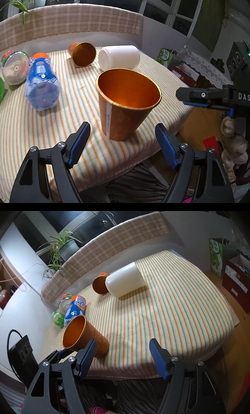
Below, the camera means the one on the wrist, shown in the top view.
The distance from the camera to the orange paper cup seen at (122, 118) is 0.097 m.
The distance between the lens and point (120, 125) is 0.109 m.
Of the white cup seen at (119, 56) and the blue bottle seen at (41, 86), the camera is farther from the white cup.
